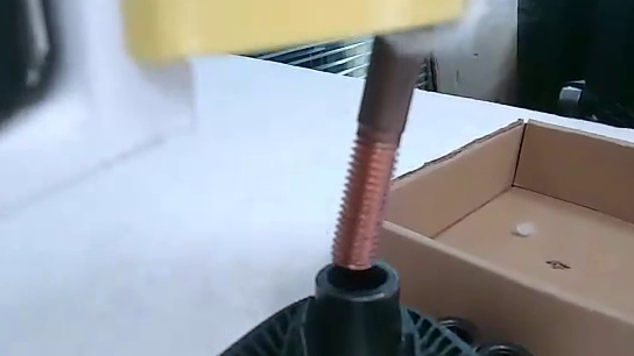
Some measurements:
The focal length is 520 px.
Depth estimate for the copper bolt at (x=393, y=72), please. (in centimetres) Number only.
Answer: 10.2
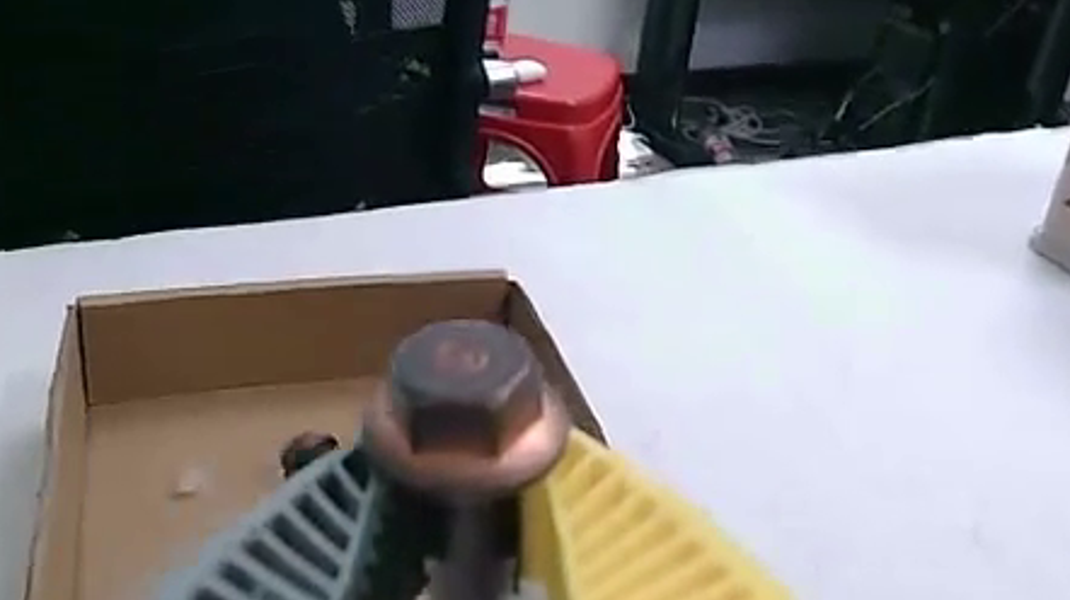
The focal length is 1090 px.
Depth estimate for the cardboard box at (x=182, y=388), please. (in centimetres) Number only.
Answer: 40.1
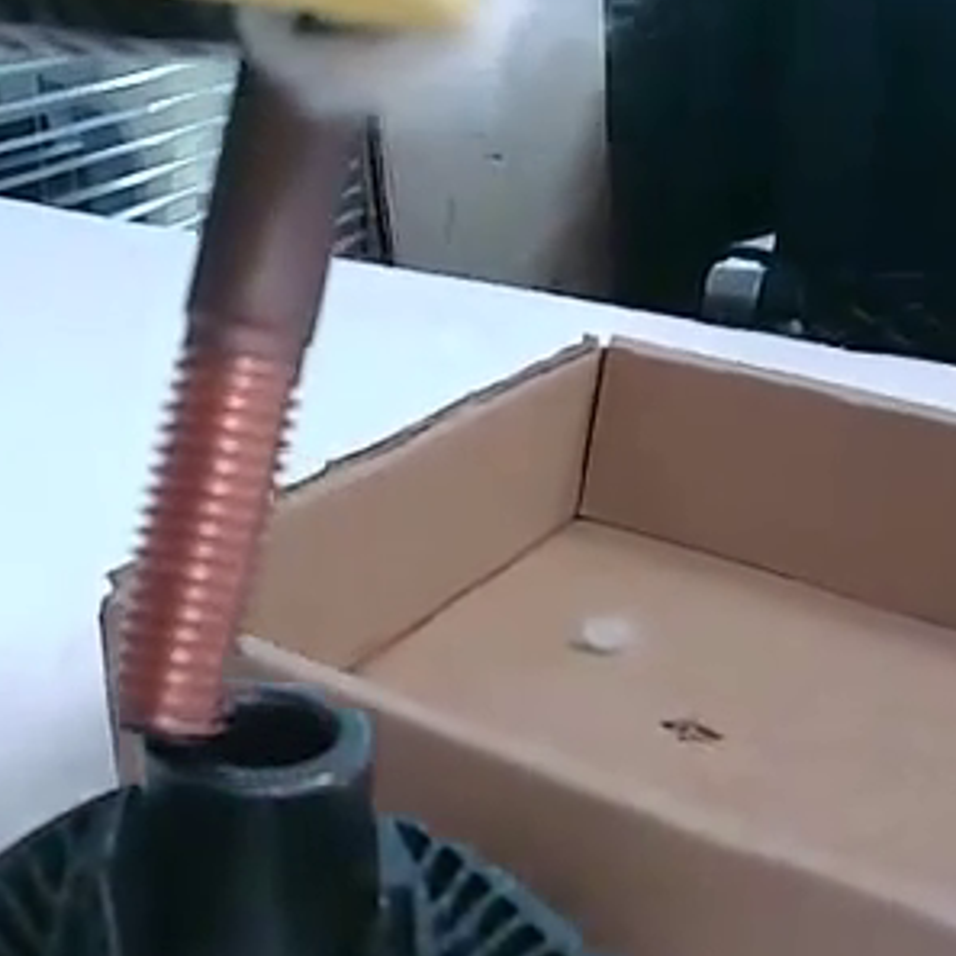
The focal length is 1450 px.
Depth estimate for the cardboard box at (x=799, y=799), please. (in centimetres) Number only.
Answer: 23.7
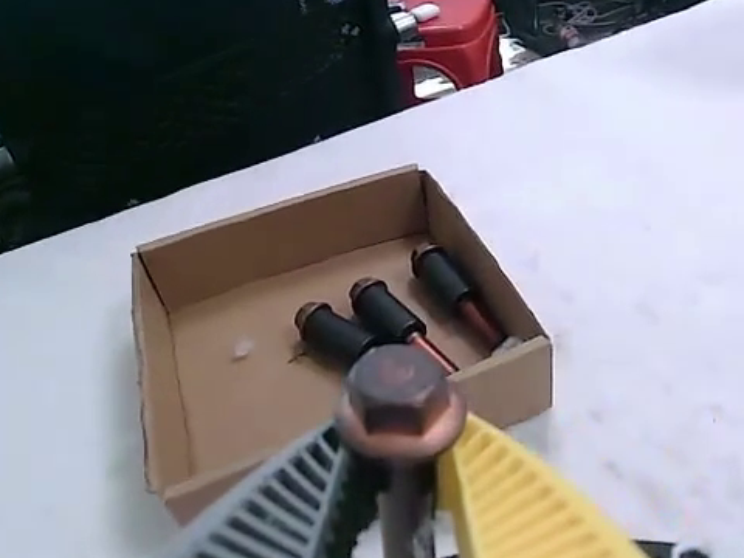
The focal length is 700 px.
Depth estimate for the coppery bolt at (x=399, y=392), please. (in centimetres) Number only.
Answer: 10.9
